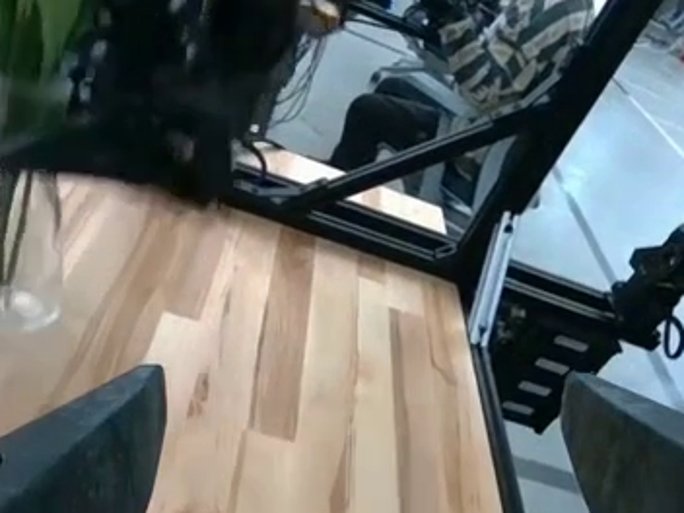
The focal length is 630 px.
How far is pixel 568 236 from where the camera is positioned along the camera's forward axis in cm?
300.0

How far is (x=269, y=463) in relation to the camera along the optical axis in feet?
1.529

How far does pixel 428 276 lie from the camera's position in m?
0.772

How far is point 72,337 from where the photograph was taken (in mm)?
489

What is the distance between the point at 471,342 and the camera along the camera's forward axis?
69.2 centimetres

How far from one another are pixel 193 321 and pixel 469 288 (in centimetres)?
35.0

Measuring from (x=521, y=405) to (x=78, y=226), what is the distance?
61.6 cm

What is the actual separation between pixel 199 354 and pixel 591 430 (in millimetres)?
460

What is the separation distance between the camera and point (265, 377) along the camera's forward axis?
0.534 meters

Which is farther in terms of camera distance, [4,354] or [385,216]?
[385,216]

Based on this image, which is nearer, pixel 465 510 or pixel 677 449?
pixel 677 449

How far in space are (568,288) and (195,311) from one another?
509 mm

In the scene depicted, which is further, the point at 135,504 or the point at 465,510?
the point at 465,510

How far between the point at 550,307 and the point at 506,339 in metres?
0.069

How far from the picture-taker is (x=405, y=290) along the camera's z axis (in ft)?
2.392

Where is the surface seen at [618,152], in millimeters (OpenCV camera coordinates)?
(1816, -678, 4252)

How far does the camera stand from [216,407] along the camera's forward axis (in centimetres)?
49.0

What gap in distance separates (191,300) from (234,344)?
0.062 m

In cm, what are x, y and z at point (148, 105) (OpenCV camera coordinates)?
(-10.5, -8.1, 34.1)

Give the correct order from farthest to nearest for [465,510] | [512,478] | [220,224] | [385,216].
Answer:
[385,216]
[220,224]
[512,478]
[465,510]

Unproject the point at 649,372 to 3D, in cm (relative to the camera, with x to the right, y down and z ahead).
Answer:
(118.3, 44.7, 244.2)

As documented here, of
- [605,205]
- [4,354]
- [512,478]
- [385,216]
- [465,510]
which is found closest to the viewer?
[4,354]

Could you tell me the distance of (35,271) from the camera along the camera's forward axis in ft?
1.225
